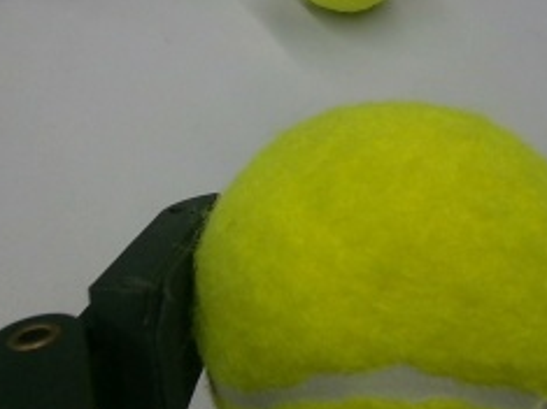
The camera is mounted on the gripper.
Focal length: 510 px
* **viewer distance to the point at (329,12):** 10.3 inches
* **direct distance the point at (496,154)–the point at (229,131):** 6.6 inches
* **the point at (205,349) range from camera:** 3.0 inches
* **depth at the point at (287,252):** 2.6 inches
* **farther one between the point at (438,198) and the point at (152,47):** the point at (152,47)
